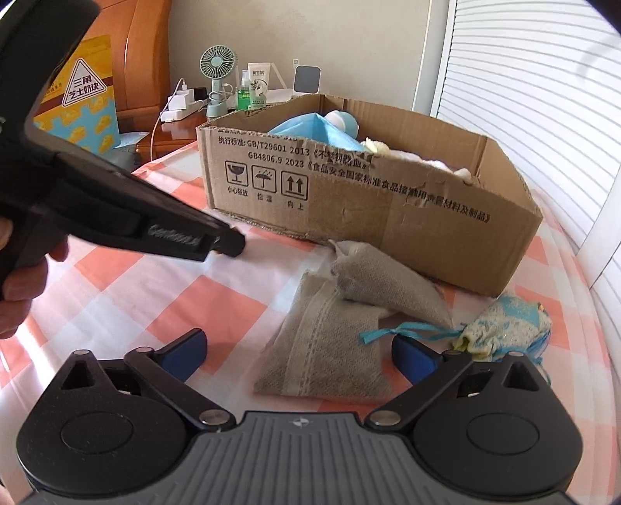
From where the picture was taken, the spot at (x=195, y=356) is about 12.3 centimeters away.
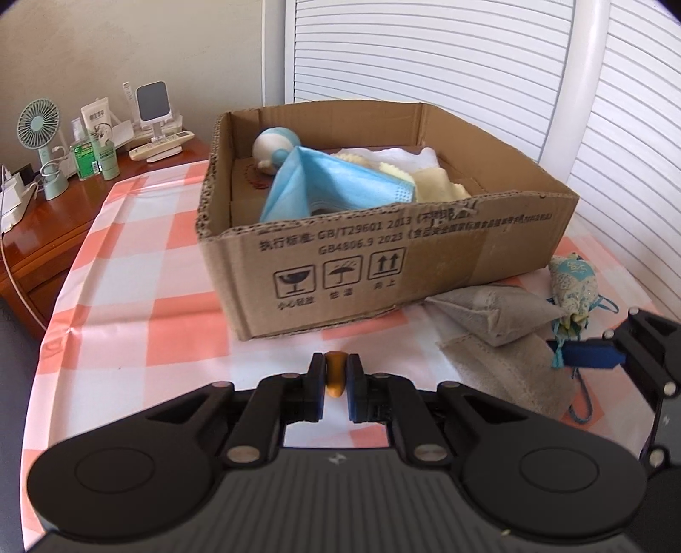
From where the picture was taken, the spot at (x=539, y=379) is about 14.3 centimeters away.
